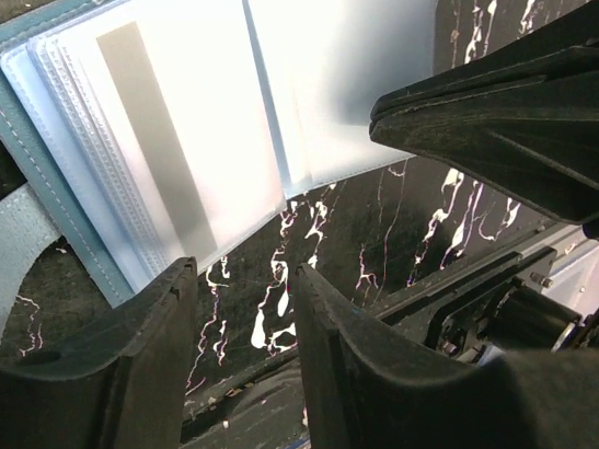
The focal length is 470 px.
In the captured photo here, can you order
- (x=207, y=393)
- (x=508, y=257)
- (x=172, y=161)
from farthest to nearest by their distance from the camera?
(x=508, y=257), (x=207, y=393), (x=172, y=161)

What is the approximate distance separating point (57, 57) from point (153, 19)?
2.8 centimetres

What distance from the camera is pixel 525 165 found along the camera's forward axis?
0.555ft

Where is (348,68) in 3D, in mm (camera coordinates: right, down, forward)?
(18, -58, 179)

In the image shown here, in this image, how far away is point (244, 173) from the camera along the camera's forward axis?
6.67 inches

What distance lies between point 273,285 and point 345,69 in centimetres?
10.8

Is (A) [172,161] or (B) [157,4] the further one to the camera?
(A) [172,161]

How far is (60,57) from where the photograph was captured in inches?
4.38

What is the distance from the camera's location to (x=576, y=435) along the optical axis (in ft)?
0.106

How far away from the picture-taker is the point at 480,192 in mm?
345

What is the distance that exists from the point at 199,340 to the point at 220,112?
112 mm

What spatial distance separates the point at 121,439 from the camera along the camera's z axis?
0.064m

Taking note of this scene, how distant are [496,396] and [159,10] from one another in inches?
4.88

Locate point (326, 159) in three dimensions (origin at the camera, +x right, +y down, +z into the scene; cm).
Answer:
(1.1, -2.7, 19.6)

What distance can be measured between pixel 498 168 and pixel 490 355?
0.335 meters

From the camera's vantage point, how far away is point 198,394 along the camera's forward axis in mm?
233

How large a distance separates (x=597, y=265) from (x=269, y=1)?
674 mm

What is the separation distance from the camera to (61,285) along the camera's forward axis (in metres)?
0.155

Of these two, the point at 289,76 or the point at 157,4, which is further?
the point at 289,76

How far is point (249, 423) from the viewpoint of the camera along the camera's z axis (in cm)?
28.1

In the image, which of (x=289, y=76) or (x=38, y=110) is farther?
(x=289, y=76)

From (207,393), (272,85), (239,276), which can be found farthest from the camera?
(207,393)

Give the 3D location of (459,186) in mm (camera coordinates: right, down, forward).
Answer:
(103, -25, 320)
